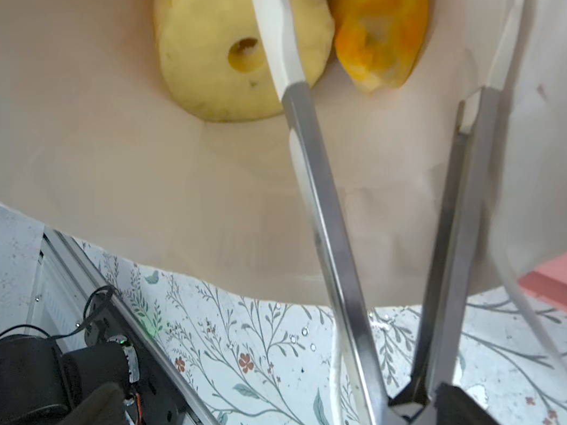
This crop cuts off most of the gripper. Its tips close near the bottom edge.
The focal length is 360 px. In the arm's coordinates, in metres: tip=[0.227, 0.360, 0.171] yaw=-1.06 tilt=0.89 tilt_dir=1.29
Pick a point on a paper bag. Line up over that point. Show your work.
Paper bag: pixel (21, 156)
Spot straight below the gripper: (447, 318)
Offset right in the picture: about -0.086 m
Offset up in the picture: about 0.070 m
Picture right, in the arm's axes = (cos(yaw), sin(yaw)) = (cos(-1.06), sin(-1.06)) = (0.489, -0.872)
Picture up, in the arm's axes = (-sin(yaw), cos(yaw)) = (0.872, 0.489)
Move = offset right * picture right + offset up * picture up = -0.086 * (0.489, -0.872) + 0.070 * (0.872, 0.489) = (0.019, 0.109) m
Goal = tip + move = (0.227, 0.360) + (0.019, 0.109) = (0.246, 0.469) m
Length of the move = sqrt(0.019^2 + 0.109^2) = 0.111 m
Lined up before moving (within 0.02 m)? 0.111 >= 0.02, so no
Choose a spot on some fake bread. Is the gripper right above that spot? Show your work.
Fake bread: pixel (238, 50)
Spot straight below the gripper: (447, 318)
Offset right in the picture: about -0.048 m
Offset up in the picture: about 0.122 m
Picture right, in the arm's axes = (cos(yaw), sin(yaw)) = (cos(-1.06), sin(-1.06)) = (0.489, -0.872)
Picture up, in the arm's axes = (-sin(yaw), cos(yaw)) = (0.872, 0.489)
Move = offset right * picture right + offset up * picture up = -0.048 * (0.489, -0.872) + 0.122 * (0.872, 0.489) = (0.083, 0.102) m
Goal = tip + move = (0.227, 0.360) + (0.083, 0.102) = (0.310, 0.462) m
Length of the move = sqrt(0.083^2 + 0.102^2) = 0.132 m
Lined up (within 0.02 m)? 0.132 >= 0.02, so no
